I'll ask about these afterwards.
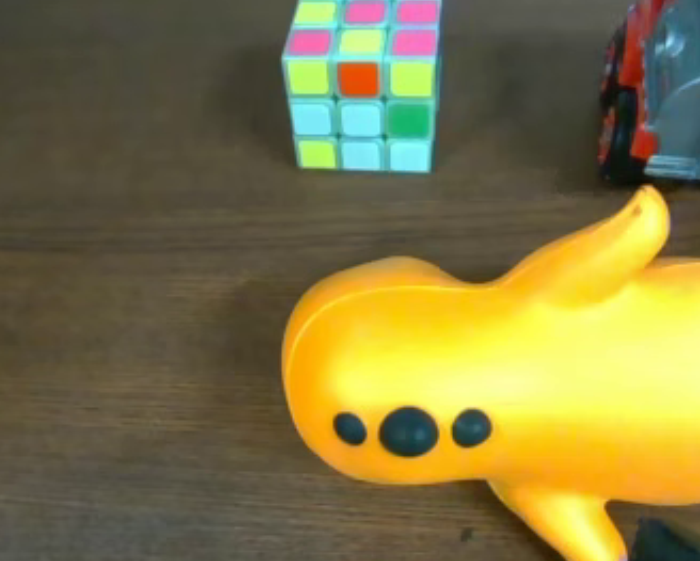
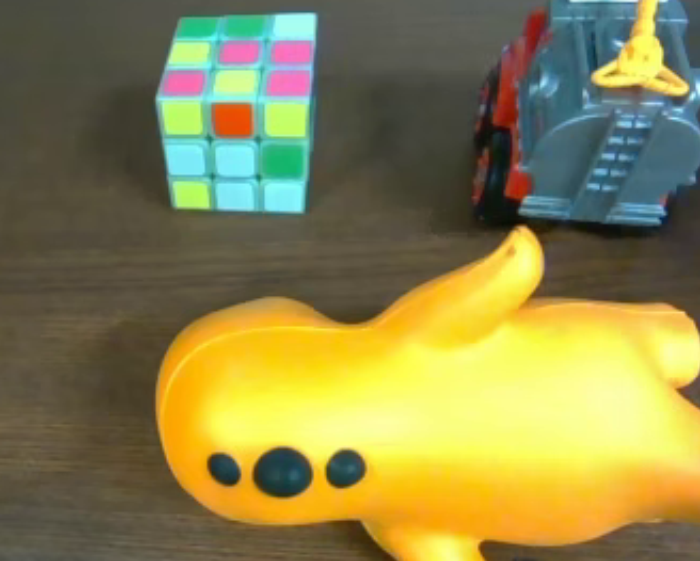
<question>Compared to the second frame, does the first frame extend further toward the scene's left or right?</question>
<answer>Left.</answer>
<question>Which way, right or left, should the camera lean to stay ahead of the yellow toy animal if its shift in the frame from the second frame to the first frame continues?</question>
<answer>Right.</answer>
